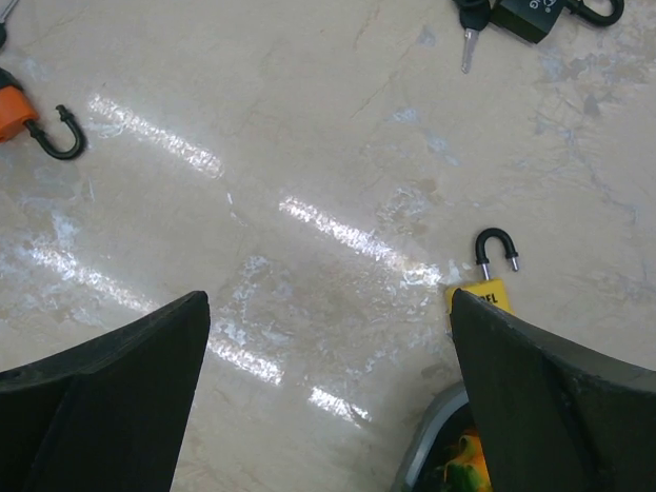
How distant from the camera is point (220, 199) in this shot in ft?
1.127

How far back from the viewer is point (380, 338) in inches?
13.59

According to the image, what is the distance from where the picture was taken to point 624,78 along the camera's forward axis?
35.4cm

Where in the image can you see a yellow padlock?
(485, 294)

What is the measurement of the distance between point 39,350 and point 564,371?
389 millimetres

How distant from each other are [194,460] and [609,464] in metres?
0.348

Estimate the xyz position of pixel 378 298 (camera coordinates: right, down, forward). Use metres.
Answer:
(0.042, 0.044, 0.345)

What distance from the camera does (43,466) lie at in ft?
0.215

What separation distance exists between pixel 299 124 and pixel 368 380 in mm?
221

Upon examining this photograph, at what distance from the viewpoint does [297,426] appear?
13.48 inches

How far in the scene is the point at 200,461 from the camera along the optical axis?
1.116 ft

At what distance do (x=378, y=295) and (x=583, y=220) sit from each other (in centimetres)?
18.9

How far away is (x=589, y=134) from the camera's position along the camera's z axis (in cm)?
35.2

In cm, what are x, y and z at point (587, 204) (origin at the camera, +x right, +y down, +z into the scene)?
(22.3, -3.5, 35.1)

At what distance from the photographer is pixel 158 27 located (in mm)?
344

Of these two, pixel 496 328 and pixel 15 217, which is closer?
pixel 496 328

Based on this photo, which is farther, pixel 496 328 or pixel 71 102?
pixel 71 102
